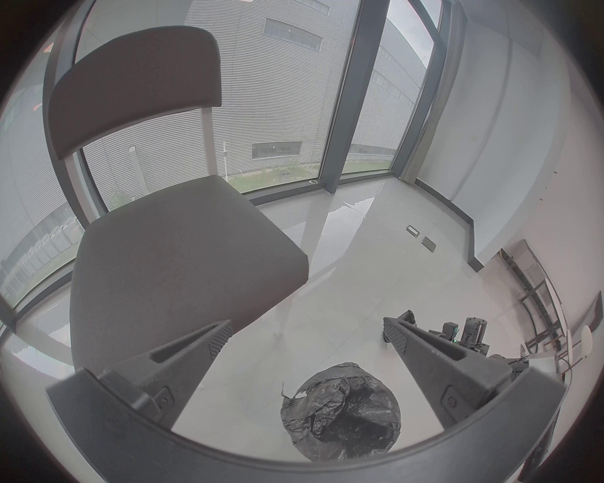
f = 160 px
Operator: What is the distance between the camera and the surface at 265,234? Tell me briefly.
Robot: Somewhere near 24.8 centimeters.
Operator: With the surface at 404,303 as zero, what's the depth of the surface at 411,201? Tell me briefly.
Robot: Roughly 88.5 centimeters.
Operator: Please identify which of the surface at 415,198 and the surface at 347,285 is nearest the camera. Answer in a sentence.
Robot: That would be the surface at 347,285.
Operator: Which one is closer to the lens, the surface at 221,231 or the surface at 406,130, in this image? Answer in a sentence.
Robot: The nearer one is the surface at 221,231.
